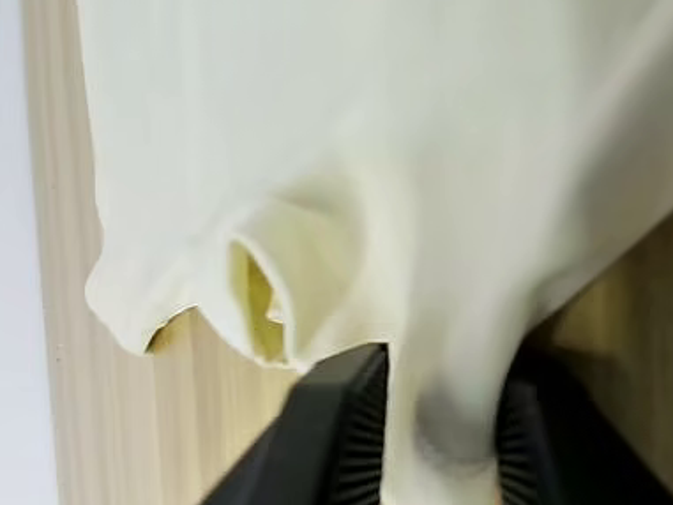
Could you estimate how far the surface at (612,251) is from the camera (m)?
Approximately 0.075 m.
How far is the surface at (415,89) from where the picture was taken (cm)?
Approximately 11.0 cm.
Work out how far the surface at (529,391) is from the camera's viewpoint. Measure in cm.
Approximately 6.6 cm.
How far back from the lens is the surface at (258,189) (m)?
Approximately 0.165 m.
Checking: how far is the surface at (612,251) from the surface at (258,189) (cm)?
Approximately 11.1 cm.
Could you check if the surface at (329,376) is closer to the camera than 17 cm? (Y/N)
Y.
